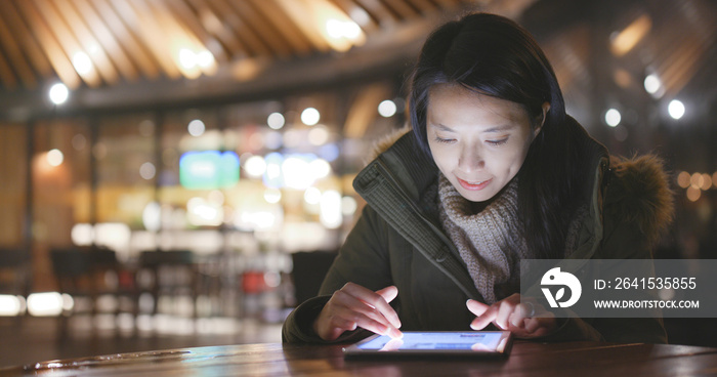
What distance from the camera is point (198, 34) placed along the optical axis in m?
8.10

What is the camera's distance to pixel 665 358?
39.9 inches

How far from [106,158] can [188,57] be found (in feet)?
10.0

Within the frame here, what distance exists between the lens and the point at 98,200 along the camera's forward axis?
10773 mm

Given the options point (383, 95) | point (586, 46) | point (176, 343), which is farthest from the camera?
point (383, 95)

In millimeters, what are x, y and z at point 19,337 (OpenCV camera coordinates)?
(-3892, 1713, 7039)

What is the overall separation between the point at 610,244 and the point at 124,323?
8290mm

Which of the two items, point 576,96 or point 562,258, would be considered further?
point 576,96

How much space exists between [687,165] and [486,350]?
13.4 ft

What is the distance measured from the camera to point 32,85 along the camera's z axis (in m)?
9.93

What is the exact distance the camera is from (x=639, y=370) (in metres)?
0.92

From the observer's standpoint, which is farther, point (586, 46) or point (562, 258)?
point (586, 46)

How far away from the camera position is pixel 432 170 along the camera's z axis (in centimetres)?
168

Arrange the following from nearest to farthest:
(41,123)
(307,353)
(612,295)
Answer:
(307,353) < (612,295) < (41,123)

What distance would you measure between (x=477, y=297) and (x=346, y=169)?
792 cm

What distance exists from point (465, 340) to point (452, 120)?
19.9 inches

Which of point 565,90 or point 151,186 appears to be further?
point 151,186

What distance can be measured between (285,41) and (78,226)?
5.34m

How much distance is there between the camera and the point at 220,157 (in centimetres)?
1023

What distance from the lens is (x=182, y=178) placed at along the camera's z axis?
10438 millimetres

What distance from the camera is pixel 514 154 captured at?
1.40 meters

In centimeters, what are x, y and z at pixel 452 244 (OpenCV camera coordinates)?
(23, 14, 149)

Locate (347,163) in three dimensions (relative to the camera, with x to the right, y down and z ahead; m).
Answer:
(-0.16, -0.38, 9.37)
